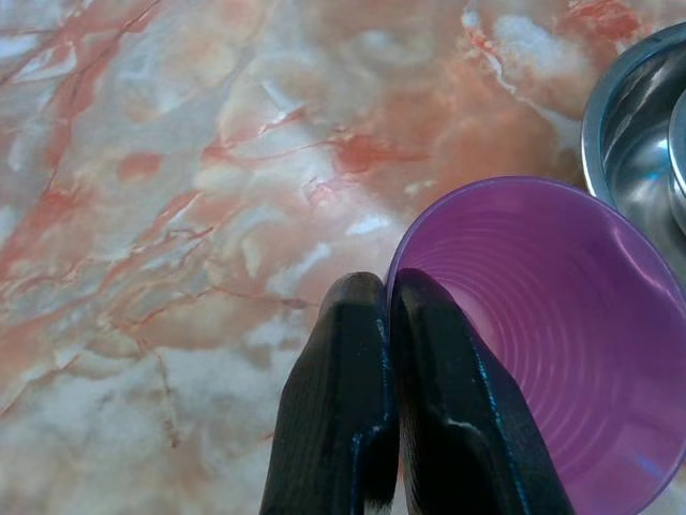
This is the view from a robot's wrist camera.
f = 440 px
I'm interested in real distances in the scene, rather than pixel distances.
dist point x=424, y=104 to point x=534, y=362 ... 0.17m
point x=424, y=104 distance from viewpoint ... 0.26m
point x=567, y=231 camera depth ... 0.12m
proximity winner point x=460, y=60 vs point x=431, y=215 ... point x=431, y=215
range to point x=289, y=221 ... 0.24m
straight-line distance point x=289, y=221 to point x=431, y=215 ... 0.13m
Distance (point x=460, y=60, point x=556, y=201) ... 0.19m
camera-to-point x=556, y=201 distance ... 0.11m
